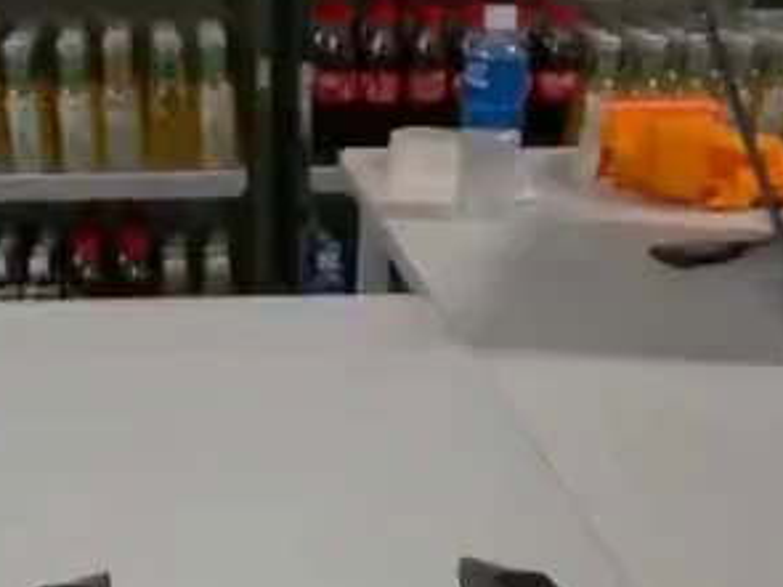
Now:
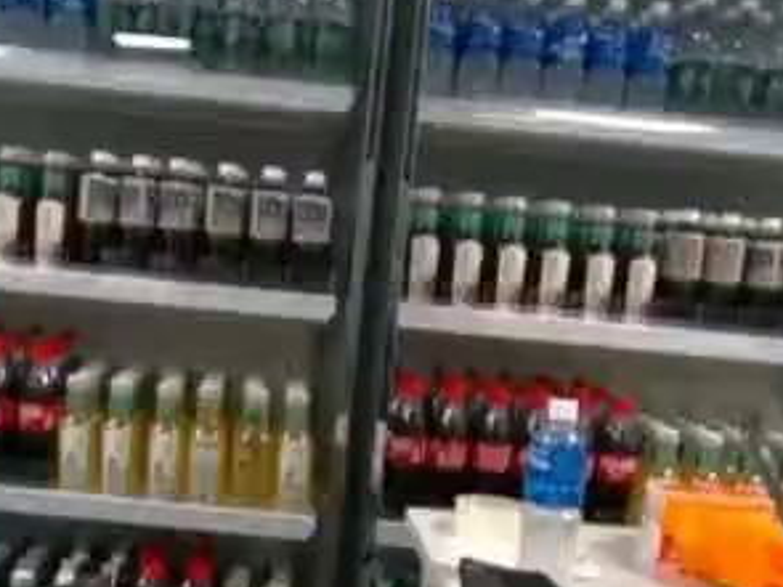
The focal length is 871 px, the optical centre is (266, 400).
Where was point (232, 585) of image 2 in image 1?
[169, 252]
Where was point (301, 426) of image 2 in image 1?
[219, 71]
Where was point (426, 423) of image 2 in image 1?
[353, 54]
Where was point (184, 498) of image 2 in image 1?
[105, 167]
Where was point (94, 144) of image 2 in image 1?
out of view
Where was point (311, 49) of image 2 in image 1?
out of view
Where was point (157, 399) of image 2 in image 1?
[59, 59]
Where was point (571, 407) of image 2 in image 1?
[510, 14]
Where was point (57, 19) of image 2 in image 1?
out of view
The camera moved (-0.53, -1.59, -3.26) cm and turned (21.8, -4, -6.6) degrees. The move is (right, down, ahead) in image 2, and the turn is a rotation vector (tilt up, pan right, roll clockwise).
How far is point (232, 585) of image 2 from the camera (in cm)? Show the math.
Match in image 1: (169, 252)
Lens distortion: small
Without the rotation = (169, 252) rotated by (-21.8, 4, 6.6) degrees = (229, 580)
Shift in y = 580 - 585 = -5 px, too small to triangulate
Depth by eye ≈ 149.3 cm
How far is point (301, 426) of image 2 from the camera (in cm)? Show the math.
Match in image 1: (219, 71)
Lens distortion: small
Without the rotation = (219, 71) rotated by (-21.8, 4, 6.6) degrees = (299, 417)
Shift in y = 417 - 426 = -9 px, too small to triangulate
Depth by eye ≈ 142.4 cm
